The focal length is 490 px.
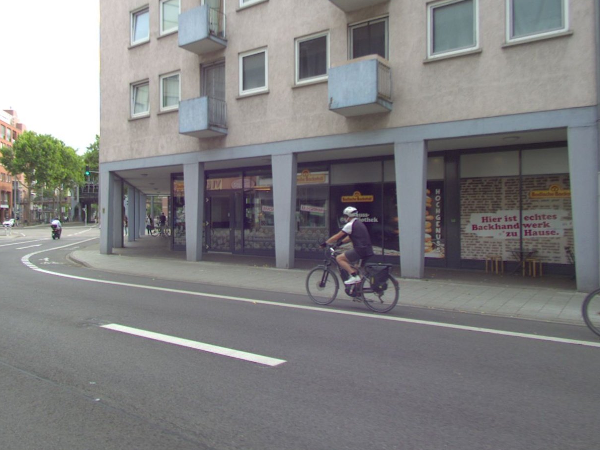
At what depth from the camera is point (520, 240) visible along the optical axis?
14.5m

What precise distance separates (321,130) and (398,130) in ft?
7.12

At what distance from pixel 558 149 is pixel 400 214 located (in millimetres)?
4458

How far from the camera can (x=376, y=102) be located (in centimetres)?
1241

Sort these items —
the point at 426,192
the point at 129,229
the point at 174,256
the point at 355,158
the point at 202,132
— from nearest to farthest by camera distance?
1. the point at 426,192
2. the point at 202,132
3. the point at 355,158
4. the point at 174,256
5. the point at 129,229

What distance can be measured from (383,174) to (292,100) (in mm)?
3915

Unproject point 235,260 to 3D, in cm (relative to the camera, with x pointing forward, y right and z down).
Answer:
(1720, -230, 119)

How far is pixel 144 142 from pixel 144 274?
6.26 metres

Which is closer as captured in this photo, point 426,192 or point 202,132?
point 426,192

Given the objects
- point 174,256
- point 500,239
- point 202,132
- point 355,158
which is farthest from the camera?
point 174,256

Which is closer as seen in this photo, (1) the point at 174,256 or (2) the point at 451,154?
(2) the point at 451,154

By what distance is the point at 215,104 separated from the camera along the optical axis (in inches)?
631

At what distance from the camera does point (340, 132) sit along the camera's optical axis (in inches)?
543

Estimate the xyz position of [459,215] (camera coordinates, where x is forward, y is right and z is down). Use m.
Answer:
(15.27, 4.55, -0.30)

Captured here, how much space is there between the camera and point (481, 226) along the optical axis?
14959 millimetres

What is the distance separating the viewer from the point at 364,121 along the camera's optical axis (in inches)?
529

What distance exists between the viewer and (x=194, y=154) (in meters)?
16.7

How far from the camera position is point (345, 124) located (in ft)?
44.9

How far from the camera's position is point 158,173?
849 inches

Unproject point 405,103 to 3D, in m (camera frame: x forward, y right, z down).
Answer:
(12.85, 2.58, -2.97)

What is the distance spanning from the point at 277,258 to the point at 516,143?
8272mm

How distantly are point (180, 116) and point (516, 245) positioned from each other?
10552 mm
